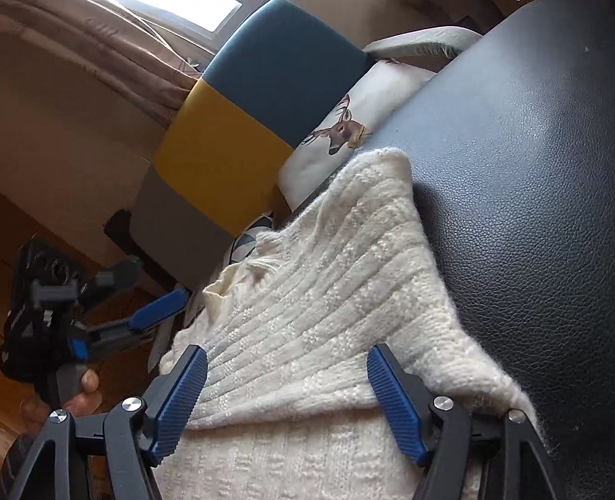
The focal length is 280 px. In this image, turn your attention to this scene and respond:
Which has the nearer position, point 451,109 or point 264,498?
point 264,498

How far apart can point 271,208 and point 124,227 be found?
751mm

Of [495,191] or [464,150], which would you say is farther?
[464,150]

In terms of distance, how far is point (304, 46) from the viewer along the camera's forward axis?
2.092 feet

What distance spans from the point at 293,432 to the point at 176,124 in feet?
3.156

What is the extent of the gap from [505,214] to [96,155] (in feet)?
4.766

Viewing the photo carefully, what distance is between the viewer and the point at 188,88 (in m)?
0.800

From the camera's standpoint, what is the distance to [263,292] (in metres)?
0.234

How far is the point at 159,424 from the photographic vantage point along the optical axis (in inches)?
2.32

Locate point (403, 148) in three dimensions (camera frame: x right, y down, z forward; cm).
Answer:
(8.4, -8.8, 21.9)

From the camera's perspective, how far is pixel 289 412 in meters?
0.134

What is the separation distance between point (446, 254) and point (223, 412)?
0.185 meters

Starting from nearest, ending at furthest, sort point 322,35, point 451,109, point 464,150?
point 464,150
point 451,109
point 322,35

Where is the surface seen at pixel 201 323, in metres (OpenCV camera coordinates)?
(-0.140, 0.096, 0.339)

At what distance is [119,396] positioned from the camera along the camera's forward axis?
0.960m

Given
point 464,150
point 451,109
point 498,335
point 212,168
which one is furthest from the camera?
point 212,168

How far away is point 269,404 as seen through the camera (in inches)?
5.68

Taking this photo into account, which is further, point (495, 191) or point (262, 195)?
point (262, 195)

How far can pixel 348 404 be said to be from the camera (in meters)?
0.111

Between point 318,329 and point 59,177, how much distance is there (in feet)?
5.282

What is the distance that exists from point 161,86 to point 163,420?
3.485 ft

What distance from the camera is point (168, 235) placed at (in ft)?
3.232

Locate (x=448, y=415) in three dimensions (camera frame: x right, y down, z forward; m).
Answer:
(0.042, 0.047, 0.063)
